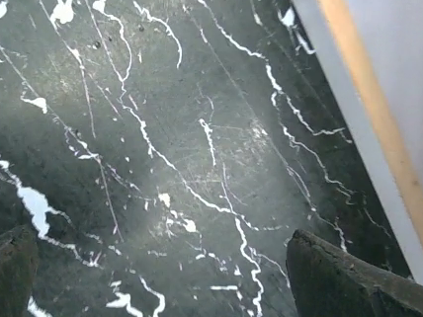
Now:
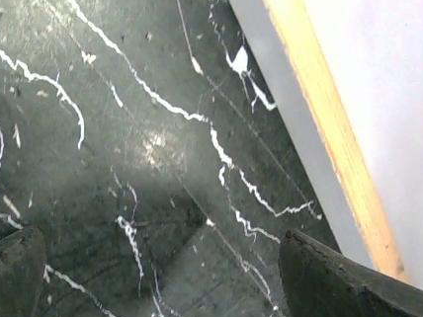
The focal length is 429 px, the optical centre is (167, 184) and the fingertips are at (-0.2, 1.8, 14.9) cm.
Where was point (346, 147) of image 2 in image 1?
[366, 78]
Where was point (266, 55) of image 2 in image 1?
[307, 14]
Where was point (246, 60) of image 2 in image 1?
[293, 18]
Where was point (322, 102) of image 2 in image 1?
[348, 43]
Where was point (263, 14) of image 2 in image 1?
out of view
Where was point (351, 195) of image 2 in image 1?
[371, 115]
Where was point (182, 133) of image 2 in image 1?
[246, 65]
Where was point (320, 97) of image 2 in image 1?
[346, 40]
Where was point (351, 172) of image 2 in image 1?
[370, 97]
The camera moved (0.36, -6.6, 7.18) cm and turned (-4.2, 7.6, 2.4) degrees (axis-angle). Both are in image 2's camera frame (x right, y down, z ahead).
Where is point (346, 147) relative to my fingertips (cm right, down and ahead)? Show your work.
Same point in image 1: (366, 78)
Lens distortion: small
With the camera's turn undone = (366, 78) rotated by (4.2, -7.6, -2.4) degrees = (299, 43)
Disparity in y = 43 - 147 = -104 px
Pixels from centre = 43 - 184 = -141 px
Depth = (focal length * move down - pixels from centre * move ahead) / disparity = (429 * (-6.6) - (-141) * 7.18) / (-104) = (-2831.4 - (-1012.38)) / (-104) = -1819.02 / (-104) = 17.5 cm
Right of the camera = (x - centre x) * depth / focal length = (346 - 167) * 17.5 / 429 = 7.3 cm
Down from the camera = (y - centre y) * depth / focal length = (147 - 184) * 17.5 / 429 = -1.5 cm
Offset = (right, down, depth) - fingertips = (7.3, -1.5, 17.5) - (-0.2, 1.8, 14.9) = (7.5, -3.3, 2.6) cm
Between the fingers? no
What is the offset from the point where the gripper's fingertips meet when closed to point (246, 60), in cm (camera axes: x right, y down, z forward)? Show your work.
Same point in image 1: (293, 18)
Lens distortion: small
With the camera's turn undone = (293, 18) rotated by (4.2, -7.6, -2.4) degrees = (228, -18)
Disparity in y = -18 - 60 = -78 px
Pixels from centre = -18 - 184 = -202 px
Depth = (focal length * move down - pixels from centre * move ahead) / disparity = (429 * (-6.6) - (-202) * 7.18) / (-78) = (-2831.4 - (-1450.36)) / (-78) = -1381.04 / (-78) = 17.7 cm
Right of the camera = (x - centre x) * depth / focal length = (246 - 167) * 17.7 / 429 = 3.3 cm
Down from the camera = (y - centre y) * depth / focal length = (60 - 184) * 17.7 / 429 = -5.1 cm
Offset = (right, down, depth) - fingertips = (3.3, -5.1, 17.7) - (-0.2, 1.8, 14.9) = (3.5, -6.9, 2.8) cm
Between the fingers? no
